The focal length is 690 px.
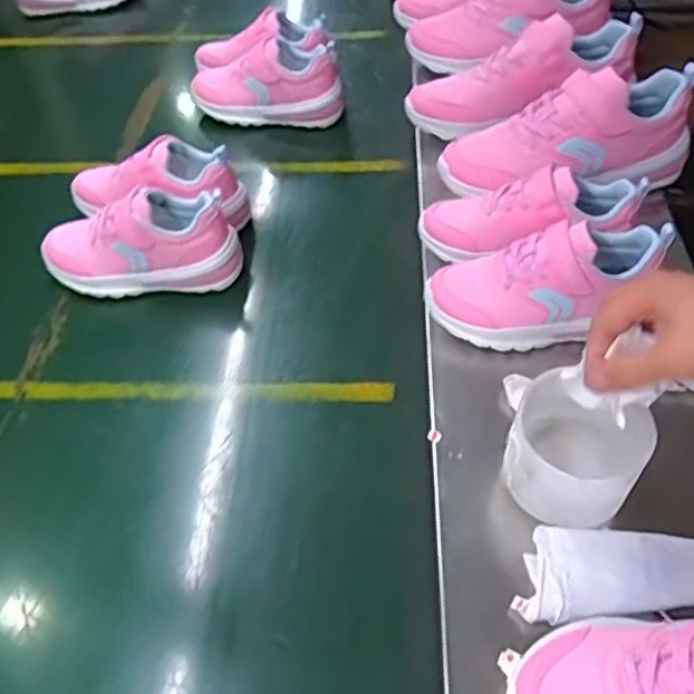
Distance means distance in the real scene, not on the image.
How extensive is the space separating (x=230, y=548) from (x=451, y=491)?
0.590 ft

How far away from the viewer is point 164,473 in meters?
0.593

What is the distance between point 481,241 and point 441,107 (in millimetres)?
214

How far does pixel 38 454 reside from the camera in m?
0.600

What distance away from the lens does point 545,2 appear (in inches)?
34.13

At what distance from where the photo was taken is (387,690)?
46.8 centimetres

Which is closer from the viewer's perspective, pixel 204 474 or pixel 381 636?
pixel 381 636

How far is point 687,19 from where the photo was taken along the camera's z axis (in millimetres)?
1307

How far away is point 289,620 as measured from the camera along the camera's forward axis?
503 mm

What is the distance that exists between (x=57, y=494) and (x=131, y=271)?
0.763 ft

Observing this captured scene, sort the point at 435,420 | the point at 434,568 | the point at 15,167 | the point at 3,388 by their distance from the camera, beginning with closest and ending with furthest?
1. the point at 434,568
2. the point at 435,420
3. the point at 3,388
4. the point at 15,167

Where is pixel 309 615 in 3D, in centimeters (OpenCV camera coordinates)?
(-2.7, 19.6, 50.4)

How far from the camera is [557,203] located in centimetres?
61.5

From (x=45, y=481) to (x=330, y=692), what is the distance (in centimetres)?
29.7

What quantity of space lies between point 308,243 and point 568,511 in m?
0.428

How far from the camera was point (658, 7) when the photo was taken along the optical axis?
4.275 feet

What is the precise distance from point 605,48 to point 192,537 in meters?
0.703

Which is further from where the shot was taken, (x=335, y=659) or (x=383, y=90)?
(x=383, y=90)

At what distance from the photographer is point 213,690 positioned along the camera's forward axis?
47.6cm

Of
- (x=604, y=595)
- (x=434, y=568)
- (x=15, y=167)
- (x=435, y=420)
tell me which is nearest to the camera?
(x=604, y=595)

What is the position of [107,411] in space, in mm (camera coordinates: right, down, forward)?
(-218, 58, 628)

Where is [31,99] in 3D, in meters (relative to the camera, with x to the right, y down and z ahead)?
(-0.634, -0.497, 1.387)

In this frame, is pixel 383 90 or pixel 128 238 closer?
pixel 128 238
